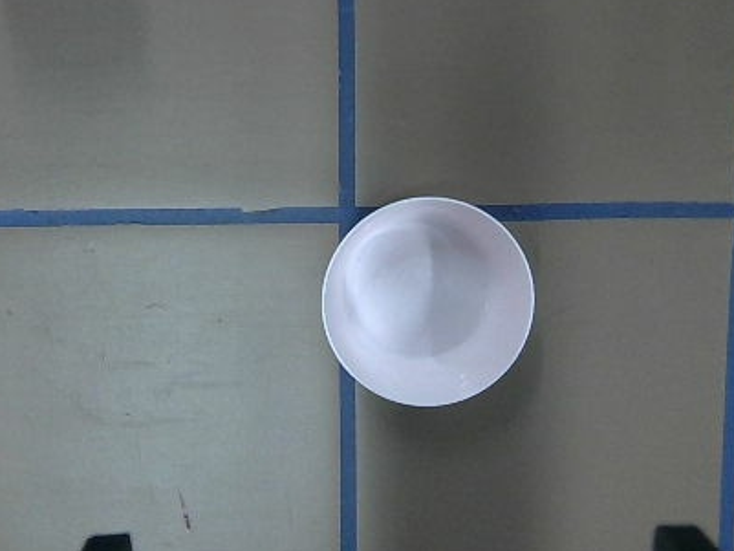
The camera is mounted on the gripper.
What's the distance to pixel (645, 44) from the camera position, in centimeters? The camera is 50.6 centimeters from pixel (645, 44).
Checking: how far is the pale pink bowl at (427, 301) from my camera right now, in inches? That's 20.5 inches.
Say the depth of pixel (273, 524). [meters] 0.540 meters from the camera.
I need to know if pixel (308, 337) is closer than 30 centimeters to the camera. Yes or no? no
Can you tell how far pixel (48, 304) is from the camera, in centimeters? The camera is 51.2 centimeters from pixel (48, 304).
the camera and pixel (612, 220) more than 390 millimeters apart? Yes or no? yes
